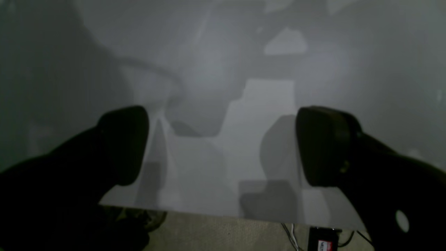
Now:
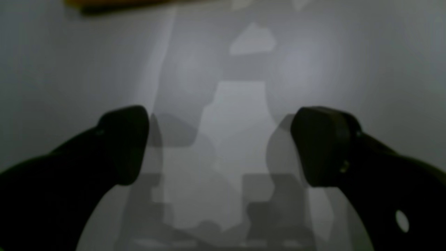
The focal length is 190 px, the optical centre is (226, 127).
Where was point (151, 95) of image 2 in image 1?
[228, 44]
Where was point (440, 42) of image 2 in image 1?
out of view
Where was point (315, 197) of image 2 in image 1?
hidden
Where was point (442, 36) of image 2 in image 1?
out of view
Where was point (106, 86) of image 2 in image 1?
[187, 31]
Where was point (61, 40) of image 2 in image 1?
out of view
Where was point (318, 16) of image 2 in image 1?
out of view
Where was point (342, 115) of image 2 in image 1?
on the gripper
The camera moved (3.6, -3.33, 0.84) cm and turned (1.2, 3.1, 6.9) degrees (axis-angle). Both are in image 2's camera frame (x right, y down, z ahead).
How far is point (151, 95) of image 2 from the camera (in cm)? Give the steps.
In image 1: (228, 44)
Lens distortion: small
With the camera's turn undone = (228, 44) rotated by (-1.2, -3.1, -6.9) degrees = (208, 49)
Disparity in x = 208 − 151 = 57 px
Pixels from centre = 208 − 226 = -18 px
Depth = (focal length × move right − pixels from centre × move ahead) / disparity = (190 × 3.6 − (-18) × 0.84) / 57 = (684 − (-15.12)) / 57 = 699.12 / 57 = 12.3 cm
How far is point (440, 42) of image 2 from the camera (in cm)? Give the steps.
In image 1: out of view, so can't triangulate
Depth ≈ 12.3 cm
